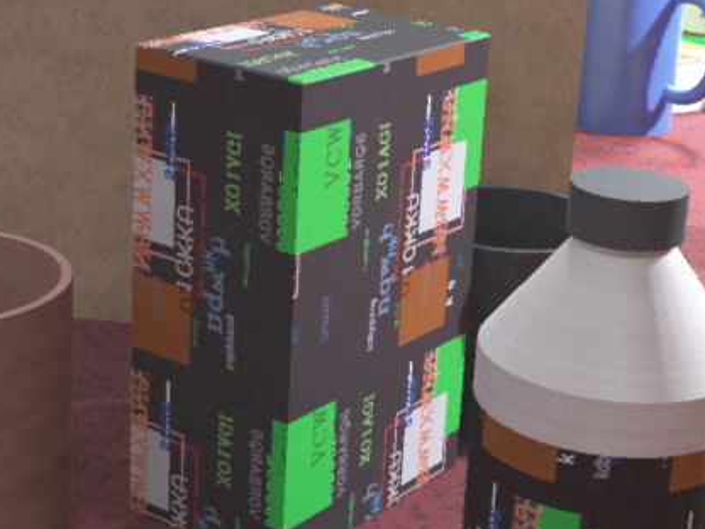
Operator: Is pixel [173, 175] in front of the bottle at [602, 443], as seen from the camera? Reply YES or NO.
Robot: NO.
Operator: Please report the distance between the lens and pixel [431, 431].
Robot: 0.566 meters.
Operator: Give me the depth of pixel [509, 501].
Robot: 0.419 meters.
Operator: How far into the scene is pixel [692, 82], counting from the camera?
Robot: 1.092 meters.
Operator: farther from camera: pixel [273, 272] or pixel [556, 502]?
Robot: Pixel [273, 272].
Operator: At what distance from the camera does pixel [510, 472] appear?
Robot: 0.417 meters.
